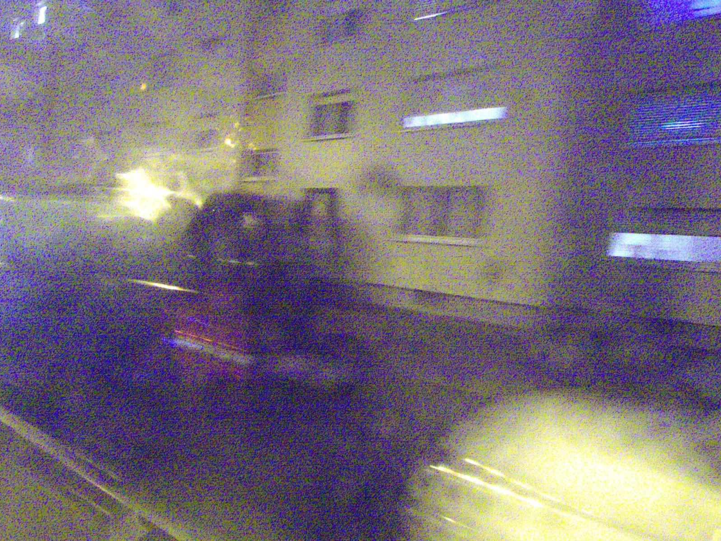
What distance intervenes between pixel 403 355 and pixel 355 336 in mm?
3823

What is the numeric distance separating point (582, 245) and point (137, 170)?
59.8 feet

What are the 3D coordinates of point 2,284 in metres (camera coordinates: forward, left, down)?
(3.65, 2.85, 0.11)

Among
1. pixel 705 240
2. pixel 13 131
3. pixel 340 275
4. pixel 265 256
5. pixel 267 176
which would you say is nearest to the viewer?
pixel 265 256

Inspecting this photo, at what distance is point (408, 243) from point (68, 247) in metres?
8.86

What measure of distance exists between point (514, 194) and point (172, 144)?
14.4 meters

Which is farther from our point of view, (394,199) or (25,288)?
(394,199)

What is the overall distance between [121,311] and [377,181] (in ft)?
32.8

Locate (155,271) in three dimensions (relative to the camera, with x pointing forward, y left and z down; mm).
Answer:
(2744, 1240, 7)

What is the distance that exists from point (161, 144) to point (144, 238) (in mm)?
18568

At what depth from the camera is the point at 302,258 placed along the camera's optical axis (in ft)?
11.8

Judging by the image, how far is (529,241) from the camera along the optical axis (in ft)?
31.5

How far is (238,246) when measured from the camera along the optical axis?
245 centimetres

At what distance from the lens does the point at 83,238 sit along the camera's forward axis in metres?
3.12

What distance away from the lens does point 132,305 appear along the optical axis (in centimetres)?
251

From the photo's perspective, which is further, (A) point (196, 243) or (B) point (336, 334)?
(B) point (336, 334)

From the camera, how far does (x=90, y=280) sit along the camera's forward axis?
9.61ft

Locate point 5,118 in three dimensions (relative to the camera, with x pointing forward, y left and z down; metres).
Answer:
(31.40, 24.06, -9.90)

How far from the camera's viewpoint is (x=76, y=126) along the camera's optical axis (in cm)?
2410

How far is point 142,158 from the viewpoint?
19.9 m

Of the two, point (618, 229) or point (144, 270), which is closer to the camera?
point (144, 270)

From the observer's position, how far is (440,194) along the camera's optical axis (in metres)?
11.8

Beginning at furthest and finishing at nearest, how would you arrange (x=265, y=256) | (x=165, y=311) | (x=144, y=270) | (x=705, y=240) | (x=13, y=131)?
(x=13, y=131), (x=705, y=240), (x=265, y=256), (x=144, y=270), (x=165, y=311)
